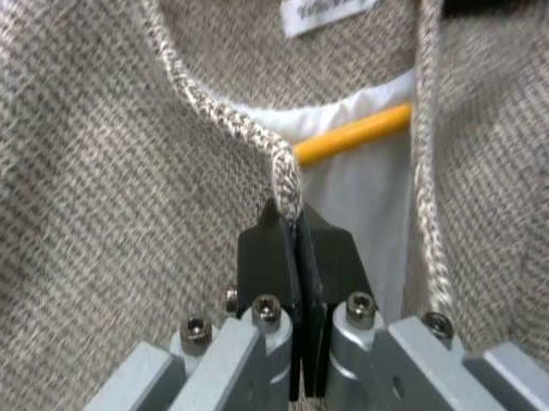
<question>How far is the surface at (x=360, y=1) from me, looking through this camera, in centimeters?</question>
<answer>17.2 cm</answer>
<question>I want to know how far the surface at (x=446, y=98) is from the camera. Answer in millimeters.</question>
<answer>168 mm</answer>
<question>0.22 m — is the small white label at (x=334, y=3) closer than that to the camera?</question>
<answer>yes</answer>
